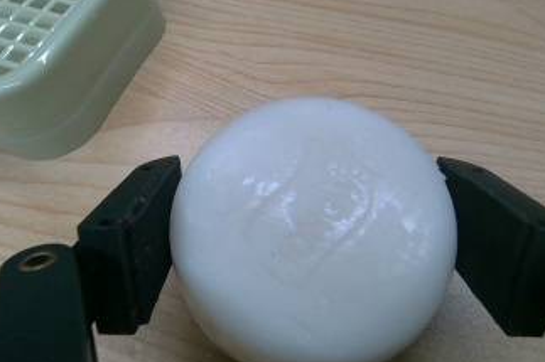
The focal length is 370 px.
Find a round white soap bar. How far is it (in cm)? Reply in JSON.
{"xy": [312, 228], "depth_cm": 7.2}
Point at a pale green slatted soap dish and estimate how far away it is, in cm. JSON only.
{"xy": [27, 15], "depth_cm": 14.2}
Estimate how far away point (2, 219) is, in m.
0.118
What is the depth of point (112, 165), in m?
0.127
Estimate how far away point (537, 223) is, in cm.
6.7
